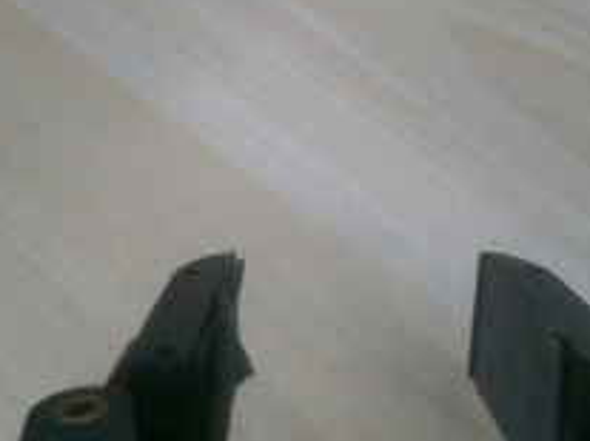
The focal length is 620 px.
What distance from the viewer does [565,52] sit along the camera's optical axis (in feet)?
0.524

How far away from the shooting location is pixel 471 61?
16.4cm

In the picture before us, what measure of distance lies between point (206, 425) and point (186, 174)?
104 millimetres

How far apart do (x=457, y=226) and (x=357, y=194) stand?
0.085ft

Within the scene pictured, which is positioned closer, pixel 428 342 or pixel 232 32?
pixel 428 342

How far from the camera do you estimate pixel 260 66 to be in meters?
0.177

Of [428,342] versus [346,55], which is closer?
[428,342]

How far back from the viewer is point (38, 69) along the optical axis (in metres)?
0.193

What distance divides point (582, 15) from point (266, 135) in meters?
0.088

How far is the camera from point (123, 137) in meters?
0.178

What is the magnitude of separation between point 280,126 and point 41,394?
93 mm

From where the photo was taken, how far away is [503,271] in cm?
9.3

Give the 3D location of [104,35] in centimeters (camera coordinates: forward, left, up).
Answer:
(19.3, 5.8, 5.6)

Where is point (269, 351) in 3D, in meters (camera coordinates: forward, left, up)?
(0.148, 0.006, -0.032)

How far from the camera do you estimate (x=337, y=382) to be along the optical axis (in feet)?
0.466

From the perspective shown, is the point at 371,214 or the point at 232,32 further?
the point at 232,32

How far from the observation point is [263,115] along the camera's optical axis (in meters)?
0.171

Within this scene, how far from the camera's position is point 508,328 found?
0.295 ft

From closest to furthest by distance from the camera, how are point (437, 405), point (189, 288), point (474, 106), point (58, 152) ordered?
point (189, 288), point (437, 405), point (474, 106), point (58, 152)

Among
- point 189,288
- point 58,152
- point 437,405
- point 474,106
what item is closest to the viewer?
point 189,288

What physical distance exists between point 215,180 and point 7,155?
0.066m

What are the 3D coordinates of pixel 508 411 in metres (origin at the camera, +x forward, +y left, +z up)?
(0.089, -0.032, -0.028)

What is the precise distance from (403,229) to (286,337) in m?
0.039
